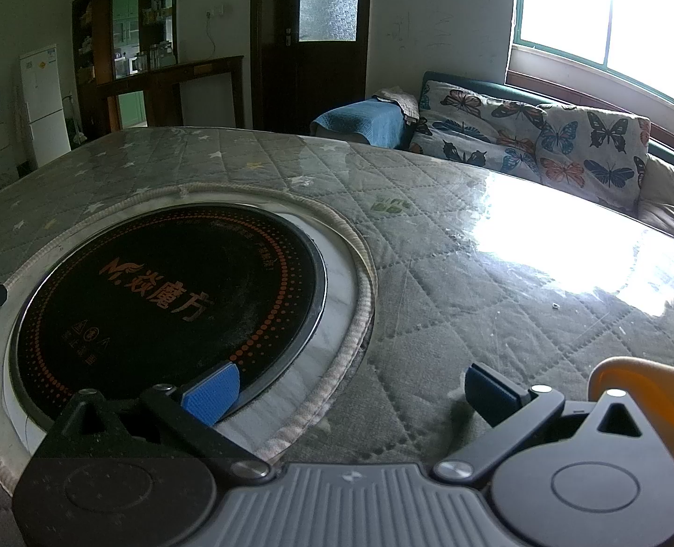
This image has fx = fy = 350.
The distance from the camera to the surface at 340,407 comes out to 141 mm.
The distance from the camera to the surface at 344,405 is 142 mm.
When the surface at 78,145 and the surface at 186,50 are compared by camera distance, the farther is the surface at 78,145.
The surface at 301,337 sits 181 mm from the camera.
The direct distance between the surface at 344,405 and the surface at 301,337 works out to 50 mm.
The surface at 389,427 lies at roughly 133 mm from the camera.
